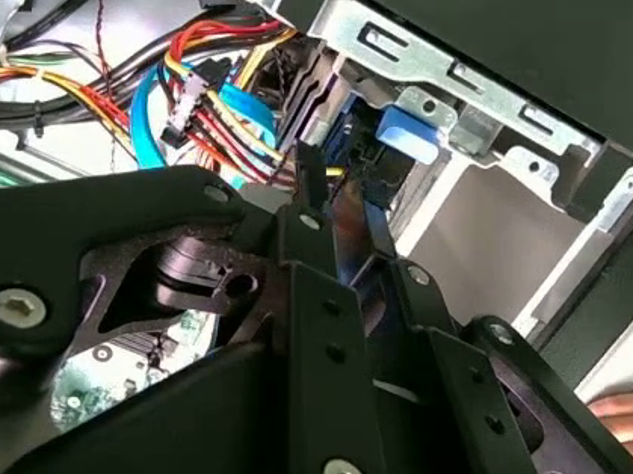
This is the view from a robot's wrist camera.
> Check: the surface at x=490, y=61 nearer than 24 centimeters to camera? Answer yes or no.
Yes.
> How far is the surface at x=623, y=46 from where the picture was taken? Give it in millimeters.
145 millimeters.
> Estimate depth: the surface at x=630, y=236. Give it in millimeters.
166 millimeters.
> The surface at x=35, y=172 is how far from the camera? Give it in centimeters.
30.9 centimeters.
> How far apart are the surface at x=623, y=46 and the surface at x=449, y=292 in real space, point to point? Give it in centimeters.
14.3 centimeters.
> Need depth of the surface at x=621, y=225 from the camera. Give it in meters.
0.168 meters.
